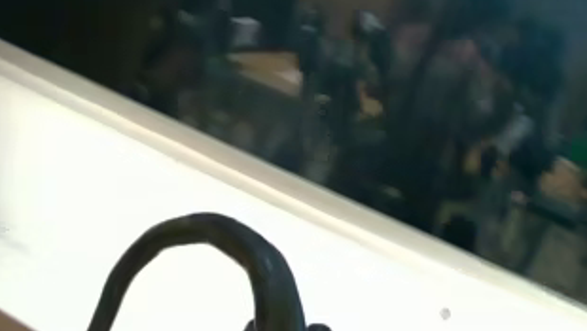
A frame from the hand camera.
Taking the spot at column 451, row 129 as the reference, the spot at column 163, row 21 is farther away by 12.2 cm.
The distance between the lens and the spot at column 135, row 21 is 86.9 cm.
Looking at the spot at column 67, row 104 and the spot at column 409, row 57, the one further back is the spot at column 67, row 104.
The spot at column 216, row 114 has a depth from the camera of 84.7 cm.
The camera sees the spot at column 52, row 277 at a depth of 91.9 cm.
